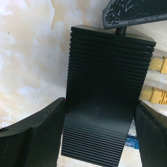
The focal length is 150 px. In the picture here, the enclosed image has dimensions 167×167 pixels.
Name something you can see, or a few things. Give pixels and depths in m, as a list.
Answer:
- black plug (119, 30): 0.111 m
- switch (107, 69): 0.118 m

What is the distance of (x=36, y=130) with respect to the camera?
8.2 cm

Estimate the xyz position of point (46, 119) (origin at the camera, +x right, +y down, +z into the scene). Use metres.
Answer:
(-0.023, 0.023, 0.097)

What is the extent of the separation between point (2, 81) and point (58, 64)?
74 mm

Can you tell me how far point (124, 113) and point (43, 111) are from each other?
69 millimetres

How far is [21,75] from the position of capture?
177mm

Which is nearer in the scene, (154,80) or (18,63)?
(154,80)

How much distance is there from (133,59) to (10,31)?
12.7 centimetres

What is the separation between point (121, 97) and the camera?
0.414 ft

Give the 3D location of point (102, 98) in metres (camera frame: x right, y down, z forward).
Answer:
(0.017, 0.013, 0.131)

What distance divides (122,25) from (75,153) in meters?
0.140

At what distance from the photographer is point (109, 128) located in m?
0.144

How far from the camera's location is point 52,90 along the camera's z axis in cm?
17.6

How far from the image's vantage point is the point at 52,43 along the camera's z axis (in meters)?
0.155

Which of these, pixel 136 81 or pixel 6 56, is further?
pixel 6 56

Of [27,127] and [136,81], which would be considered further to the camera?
[136,81]

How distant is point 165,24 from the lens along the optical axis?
0.126 metres

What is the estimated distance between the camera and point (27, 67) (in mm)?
171
